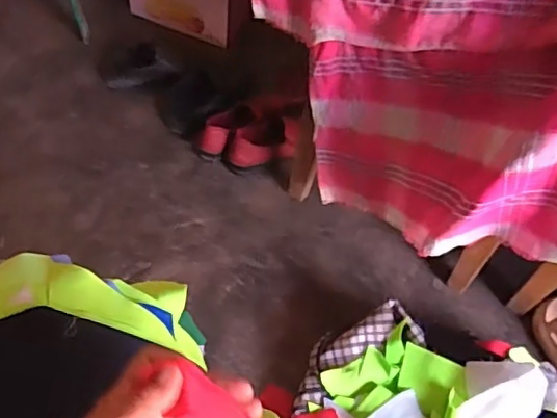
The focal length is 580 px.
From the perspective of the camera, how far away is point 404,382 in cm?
90.5

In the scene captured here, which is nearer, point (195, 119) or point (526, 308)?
point (526, 308)

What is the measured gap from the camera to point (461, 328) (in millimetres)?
1033

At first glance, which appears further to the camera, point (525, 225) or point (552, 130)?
point (525, 225)

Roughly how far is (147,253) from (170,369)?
0.794 meters

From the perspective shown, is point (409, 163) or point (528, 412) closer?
point (528, 412)

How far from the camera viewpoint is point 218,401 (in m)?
0.361

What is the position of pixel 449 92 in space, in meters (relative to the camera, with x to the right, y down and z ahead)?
(0.220, -0.150, 0.865)

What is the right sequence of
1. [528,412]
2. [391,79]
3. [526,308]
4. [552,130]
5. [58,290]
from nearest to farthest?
[58,290], [552,130], [528,412], [391,79], [526,308]

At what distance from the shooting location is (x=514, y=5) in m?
0.763

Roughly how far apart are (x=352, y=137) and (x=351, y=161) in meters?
0.047

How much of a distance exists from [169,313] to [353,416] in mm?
452

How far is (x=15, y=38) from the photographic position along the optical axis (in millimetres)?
1446

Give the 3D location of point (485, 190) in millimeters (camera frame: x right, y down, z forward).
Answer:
(257, -17, 814)

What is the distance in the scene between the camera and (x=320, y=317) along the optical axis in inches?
40.31

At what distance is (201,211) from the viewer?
45.77 inches

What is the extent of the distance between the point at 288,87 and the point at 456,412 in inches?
37.28

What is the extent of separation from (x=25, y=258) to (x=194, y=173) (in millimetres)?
683

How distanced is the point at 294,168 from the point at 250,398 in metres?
0.840

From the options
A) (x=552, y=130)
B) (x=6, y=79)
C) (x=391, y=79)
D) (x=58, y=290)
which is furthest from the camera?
(x=6, y=79)

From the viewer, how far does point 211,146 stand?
122.2 centimetres

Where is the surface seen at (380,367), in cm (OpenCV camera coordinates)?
(15.3, 24.7, 91.4)

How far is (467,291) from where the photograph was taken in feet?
3.614
